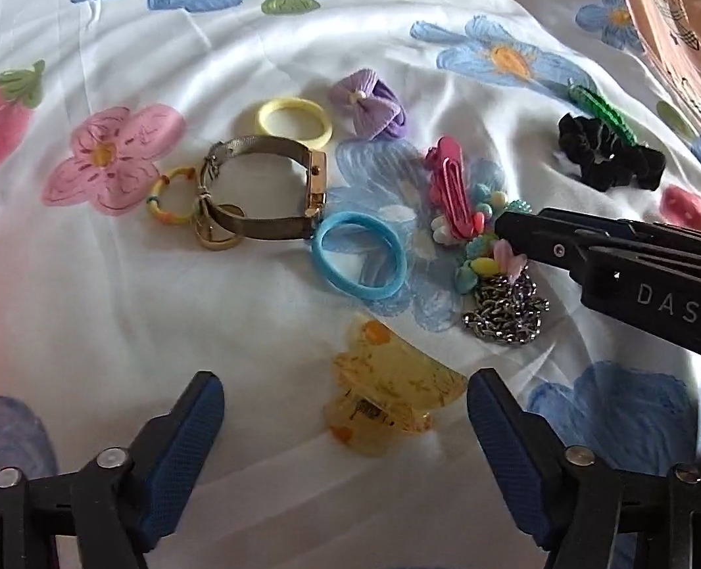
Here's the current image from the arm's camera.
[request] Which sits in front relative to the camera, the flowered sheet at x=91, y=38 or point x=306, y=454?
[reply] point x=306, y=454
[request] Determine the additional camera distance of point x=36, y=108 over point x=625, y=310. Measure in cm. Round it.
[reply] 8
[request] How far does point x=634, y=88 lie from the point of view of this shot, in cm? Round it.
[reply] 42
